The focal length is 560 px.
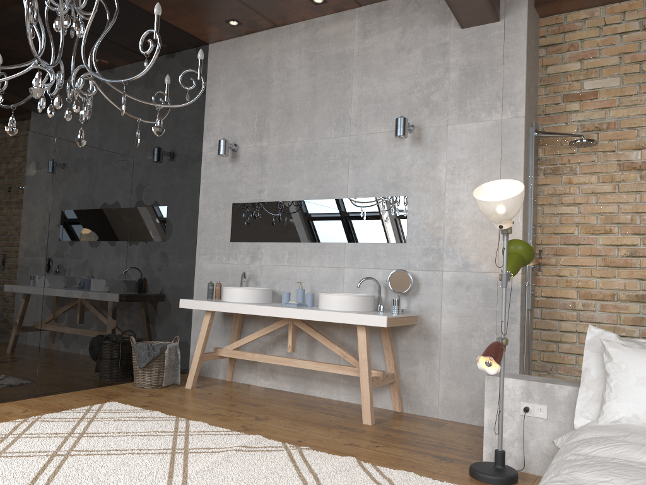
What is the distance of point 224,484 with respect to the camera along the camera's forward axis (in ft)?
8.68

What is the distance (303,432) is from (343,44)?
3.24 metres

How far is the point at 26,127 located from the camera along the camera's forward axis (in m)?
4.17

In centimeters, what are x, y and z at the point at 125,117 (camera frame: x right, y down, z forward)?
(-174, -110, 492)

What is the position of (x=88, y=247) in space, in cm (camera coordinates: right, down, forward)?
(-193, 4, 462)

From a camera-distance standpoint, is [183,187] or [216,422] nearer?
[216,422]

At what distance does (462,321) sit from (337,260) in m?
1.18

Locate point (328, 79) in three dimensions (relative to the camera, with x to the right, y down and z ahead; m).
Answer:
(0.05, -1.44, 4.96)

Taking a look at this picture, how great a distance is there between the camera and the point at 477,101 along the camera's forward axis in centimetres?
422

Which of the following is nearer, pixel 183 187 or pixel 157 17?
pixel 157 17

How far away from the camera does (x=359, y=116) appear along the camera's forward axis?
4.76 metres

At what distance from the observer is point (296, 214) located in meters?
5.02

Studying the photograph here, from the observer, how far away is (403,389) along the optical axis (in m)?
4.35

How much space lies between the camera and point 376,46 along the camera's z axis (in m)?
4.73

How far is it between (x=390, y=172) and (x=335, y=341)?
1.49 meters

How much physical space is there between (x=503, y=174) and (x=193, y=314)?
3.43m

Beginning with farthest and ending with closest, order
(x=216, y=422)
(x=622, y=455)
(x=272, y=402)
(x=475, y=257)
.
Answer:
(x=272, y=402) → (x=475, y=257) → (x=216, y=422) → (x=622, y=455)

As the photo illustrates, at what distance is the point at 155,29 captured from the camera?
274cm

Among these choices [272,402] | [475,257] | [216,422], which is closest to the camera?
[216,422]

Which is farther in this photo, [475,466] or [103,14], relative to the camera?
[103,14]

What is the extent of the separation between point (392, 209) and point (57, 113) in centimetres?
274

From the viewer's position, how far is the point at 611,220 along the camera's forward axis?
10.2ft

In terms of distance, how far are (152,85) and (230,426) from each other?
320 centimetres
